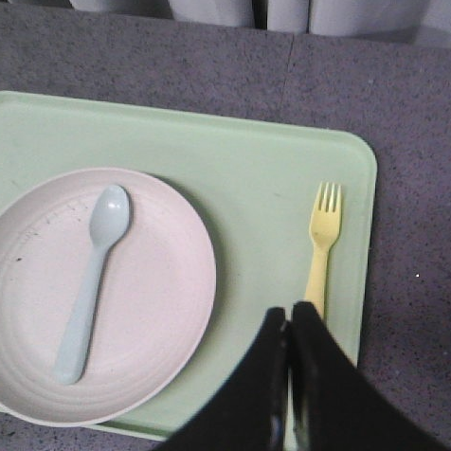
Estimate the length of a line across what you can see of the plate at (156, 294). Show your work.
Physical size ≈ 19.4 cm
Opposite edges: (101, 168), (101, 421)
Apparent size = 421 − 168 = 253 px
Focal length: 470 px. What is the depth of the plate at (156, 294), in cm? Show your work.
Distance = focal length × physical size / apparent size = 470 × 19.4 / 253 = 36.0 cm
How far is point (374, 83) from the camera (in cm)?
44.6
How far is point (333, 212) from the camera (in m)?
0.395
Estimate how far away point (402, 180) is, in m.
0.411
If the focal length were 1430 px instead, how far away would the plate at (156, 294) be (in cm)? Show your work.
Distance = focal length × physical size / apparent size = 1430 × 19.4 / 253 = 109.7 cm
